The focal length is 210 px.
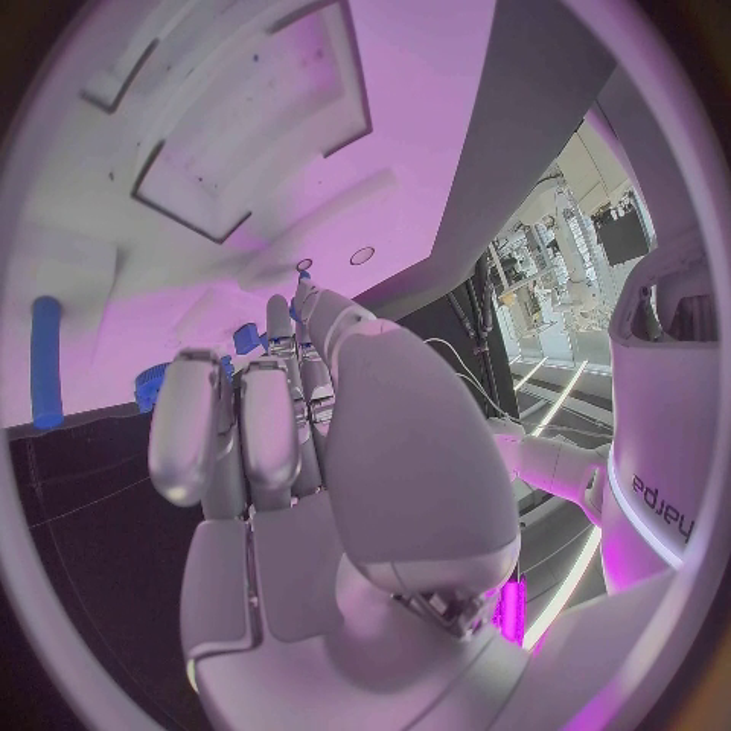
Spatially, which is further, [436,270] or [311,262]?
[436,270]

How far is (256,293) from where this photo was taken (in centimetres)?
14.0

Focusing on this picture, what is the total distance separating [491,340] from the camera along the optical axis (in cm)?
114.7

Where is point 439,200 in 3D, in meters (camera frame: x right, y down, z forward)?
(0.065, -0.106, 0.138)

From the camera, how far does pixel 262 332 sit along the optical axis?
20.0cm

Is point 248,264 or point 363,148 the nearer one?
point 363,148

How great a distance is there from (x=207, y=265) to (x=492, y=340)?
1.44 m

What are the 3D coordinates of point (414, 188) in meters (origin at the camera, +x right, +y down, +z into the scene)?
(0.038, -0.095, 0.116)

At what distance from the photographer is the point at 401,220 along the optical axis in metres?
0.15

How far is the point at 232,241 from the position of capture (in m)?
0.09

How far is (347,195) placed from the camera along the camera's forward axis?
0.328 ft

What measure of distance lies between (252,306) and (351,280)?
100 millimetres

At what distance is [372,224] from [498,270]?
124.74 inches

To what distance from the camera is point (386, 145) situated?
0.08 m

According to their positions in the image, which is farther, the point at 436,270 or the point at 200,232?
the point at 436,270

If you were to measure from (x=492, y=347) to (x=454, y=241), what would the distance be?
46.72 inches

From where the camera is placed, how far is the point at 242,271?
113 millimetres
